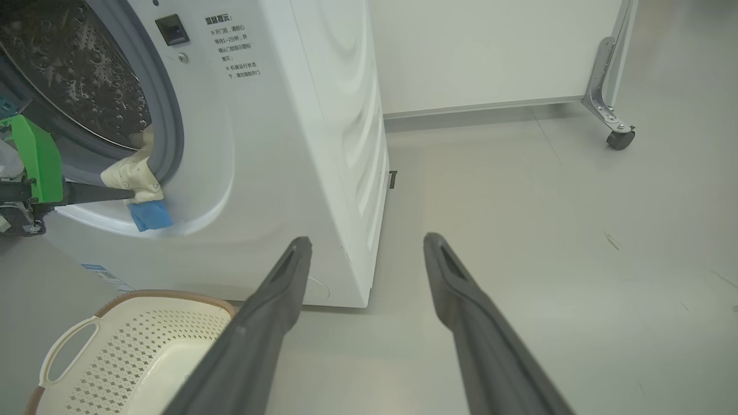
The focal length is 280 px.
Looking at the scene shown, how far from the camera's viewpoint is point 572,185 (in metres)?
0.66

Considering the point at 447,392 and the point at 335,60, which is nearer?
the point at 335,60

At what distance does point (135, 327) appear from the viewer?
482 mm

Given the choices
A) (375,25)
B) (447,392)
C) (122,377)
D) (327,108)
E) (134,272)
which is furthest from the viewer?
(375,25)

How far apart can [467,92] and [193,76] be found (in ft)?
2.51

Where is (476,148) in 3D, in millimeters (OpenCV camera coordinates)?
(316, -166, 834)

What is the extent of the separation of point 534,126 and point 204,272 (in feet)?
3.12

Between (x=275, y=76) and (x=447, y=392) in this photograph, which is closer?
(x=275, y=76)

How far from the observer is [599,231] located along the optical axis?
1.826ft

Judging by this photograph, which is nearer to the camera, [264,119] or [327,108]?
[264,119]

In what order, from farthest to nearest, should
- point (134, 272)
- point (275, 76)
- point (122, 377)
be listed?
point (134, 272) > point (122, 377) > point (275, 76)

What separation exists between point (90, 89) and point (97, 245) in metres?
0.28

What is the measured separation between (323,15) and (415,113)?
630 mm

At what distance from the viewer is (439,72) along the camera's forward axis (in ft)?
2.64

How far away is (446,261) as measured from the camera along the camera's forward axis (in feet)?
0.32

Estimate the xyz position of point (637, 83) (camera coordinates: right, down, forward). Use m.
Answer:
(0.946, -0.431, 0.963)

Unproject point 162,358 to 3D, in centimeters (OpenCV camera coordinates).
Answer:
(-37.8, 28.1, 51.1)

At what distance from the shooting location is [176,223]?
41.8 cm

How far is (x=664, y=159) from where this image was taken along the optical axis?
0.67m

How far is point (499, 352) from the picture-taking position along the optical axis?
66 millimetres

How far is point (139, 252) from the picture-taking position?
0.47m

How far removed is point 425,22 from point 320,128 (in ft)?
2.01

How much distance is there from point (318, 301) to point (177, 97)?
36.5 centimetres
